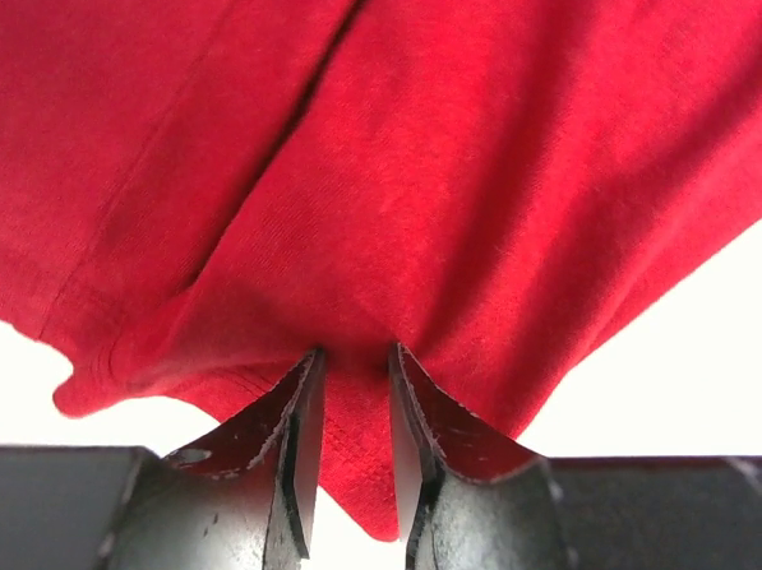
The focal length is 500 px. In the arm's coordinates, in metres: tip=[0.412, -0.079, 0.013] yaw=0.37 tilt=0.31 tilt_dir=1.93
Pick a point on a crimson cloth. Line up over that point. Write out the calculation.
Crimson cloth: at (207, 182)
Going straight down, the gripper lands at: (355, 356)
Gap right in the picture ≈ -0.035 m
Gap up in the picture ≈ 0.054 m
Picture right, in the arm's axes = (cos(yaw), sin(yaw)) = (cos(0.37), sin(0.37)) = (0.932, 0.362)
Picture up, in the arm's axes = (-sin(yaw), cos(yaw)) = (-0.362, 0.932)
Move = gap right × picture right + gap up × picture up = -0.035 × (0.932, 0.362) + 0.054 × (-0.362, 0.932) = (-0.052, 0.038) m
New position = tip + move = (0.412, -0.079) + (-0.052, 0.038) = (0.360, -0.041) m
Length of the move = √((-0.052)² + 0.038²) = 0.064 m
Lined up to begin with (within 0.02 m)? 0.064 ≥ 0.02, so no
